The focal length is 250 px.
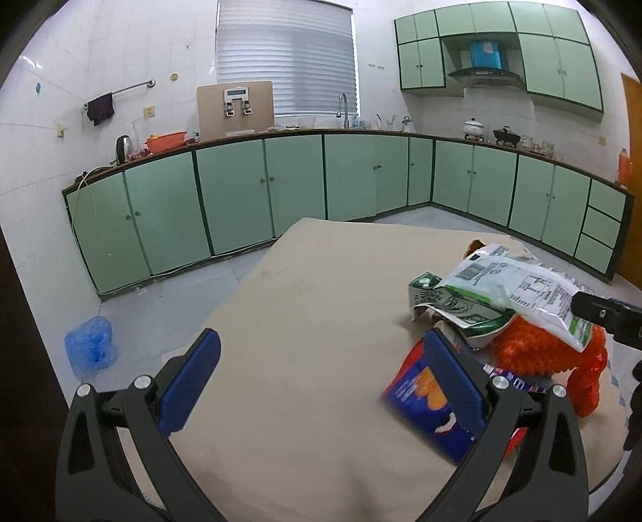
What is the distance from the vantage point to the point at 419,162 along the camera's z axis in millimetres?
2157

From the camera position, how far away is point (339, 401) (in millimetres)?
197

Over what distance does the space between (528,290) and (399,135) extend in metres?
2.132

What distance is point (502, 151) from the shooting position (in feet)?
5.151

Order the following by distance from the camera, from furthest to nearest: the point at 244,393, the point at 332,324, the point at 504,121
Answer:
the point at 504,121
the point at 332,324
the point at 244,393

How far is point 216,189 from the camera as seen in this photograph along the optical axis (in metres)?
1.329

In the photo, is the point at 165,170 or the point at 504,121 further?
the point at 504,121

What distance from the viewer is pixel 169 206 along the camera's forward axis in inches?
47.32

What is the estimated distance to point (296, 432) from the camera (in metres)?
0.170

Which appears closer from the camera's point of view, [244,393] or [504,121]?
[244,393]

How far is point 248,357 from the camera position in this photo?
24.6cm

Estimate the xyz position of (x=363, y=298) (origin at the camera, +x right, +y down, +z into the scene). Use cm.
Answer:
(5.3, 4.6, 32.8)

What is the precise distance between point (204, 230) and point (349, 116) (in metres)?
1.767

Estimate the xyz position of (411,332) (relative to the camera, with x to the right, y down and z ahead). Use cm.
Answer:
(10.1, 7.9, 26.6)

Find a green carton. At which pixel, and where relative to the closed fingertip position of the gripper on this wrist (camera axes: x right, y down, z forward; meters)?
(453, 309), offset (0.121, 0.008, 0.075)

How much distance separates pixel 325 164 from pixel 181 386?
1.750 m

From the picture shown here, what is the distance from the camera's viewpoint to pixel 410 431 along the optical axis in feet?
0.540

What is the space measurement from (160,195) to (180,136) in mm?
359
